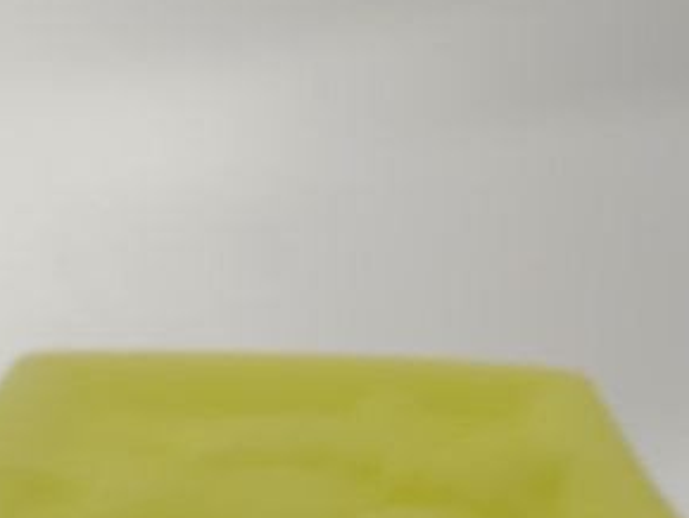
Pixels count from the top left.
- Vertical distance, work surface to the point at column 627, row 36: 0 mm
